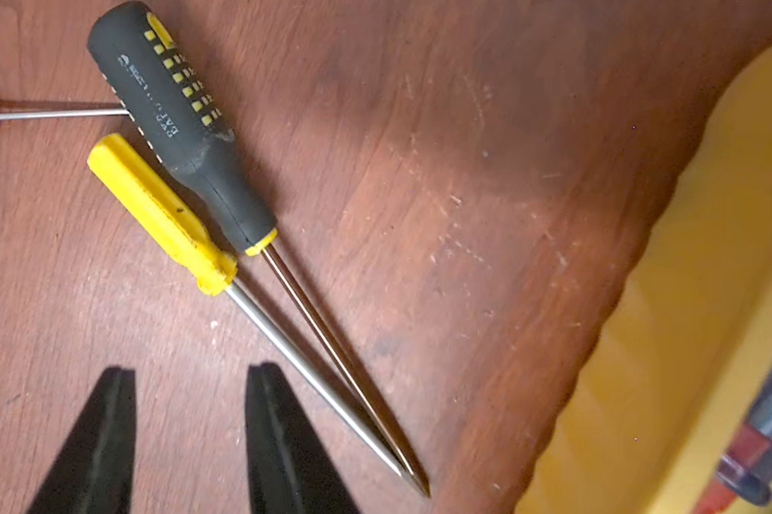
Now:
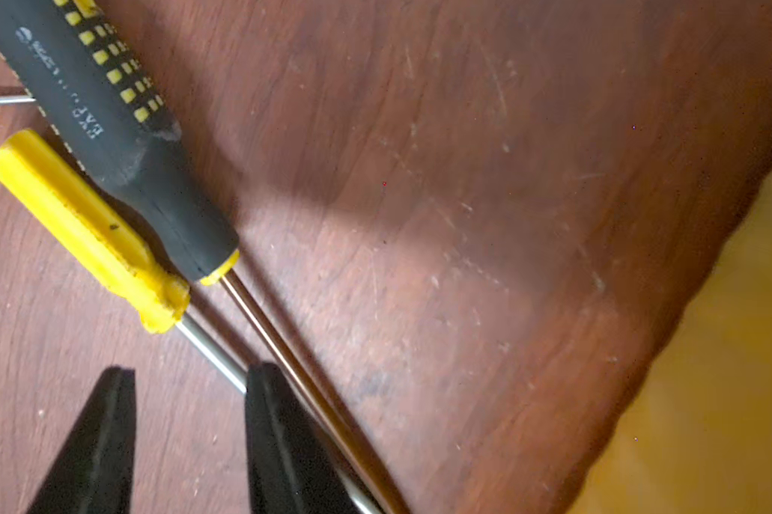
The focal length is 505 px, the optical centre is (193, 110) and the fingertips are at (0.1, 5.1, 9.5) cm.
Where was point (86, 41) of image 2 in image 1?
[168, 66]
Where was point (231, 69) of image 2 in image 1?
[273, 89]
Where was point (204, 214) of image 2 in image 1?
[250, 198]
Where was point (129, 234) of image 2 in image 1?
[192, 216]
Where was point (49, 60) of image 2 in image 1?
[141, 79]
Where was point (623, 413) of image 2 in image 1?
[581, 370]
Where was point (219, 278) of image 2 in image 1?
[261, 250]
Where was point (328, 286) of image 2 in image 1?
[347, 263]
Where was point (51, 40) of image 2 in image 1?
[143, 64]
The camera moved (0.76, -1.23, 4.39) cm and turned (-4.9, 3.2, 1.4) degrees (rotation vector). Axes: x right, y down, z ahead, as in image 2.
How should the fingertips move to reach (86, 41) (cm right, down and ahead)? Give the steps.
In image 1: (168, 66)
Lens distortion: small
Without the rotation = (168, 66) rotated by (4.9, -3.2, -1.4) degrees = (138, 23)
Parallax in x = 138 - 86 = 52 px
Pixels from centre = 138 - 193 = -55 px
Depth = (focal length * move right - pixels from centre * move ahead) / parallax = (505 * 0.76 - (-55) * 4.39) / 52 = (383.8 - (-241.45)) / 52 = 625.25 / 52 = 12.0 cm
Right of the camera = (x - centre x) * depth / focal length = (86 - 193) * 12.0 / 505 = -2.5 cm
Down from the camera = (y - centre y) * depth / focal length = (41 - 110) * 12.0 / 505 = -1.6 cm
From the fingertips = (right, down, depth) - fingertips = (-2.5, -1.6, 12.0) - (0.1, 5.1, 9.5) = (-2.6, -6.7, 2.5) cm
Between the fingers? no
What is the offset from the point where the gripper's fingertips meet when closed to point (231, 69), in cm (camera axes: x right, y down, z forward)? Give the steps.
In image 1: (273, 89)
Lens distortion: small
Without the rotation = (273, 89) rotated by (4.9, -3.2, -1.4) degrees = (244, 44)
Parallax in y = 44 - 69 = -25 px
Pixels from centre = 44 - 110 = -66 px
Depth = (focal length * move down - pixels from centre * move ahead) / parallax = (505 * (-1.23) - (-66) * 4.39) / (-25) = (-621.15 - (-289.74)) / (-25) = -331.41 / (-25) = 13.3 cm
Right of the camera = (x - centre x) * depth / focal length = (231 - 193) * 13.3 / 505 = 1.0 cm
Down from the camera = (y - centre y) * depth / focal length = (69 - 110) * 13.3 / 505 = -1.1 cm
From the fingertips = (right, down, depth) - fingertips = (1.0, -1.1, 13.3) - (0.1, 5.1, 9.5) = (0.9, -6.2, 3.8) cm
Between the fingers? no
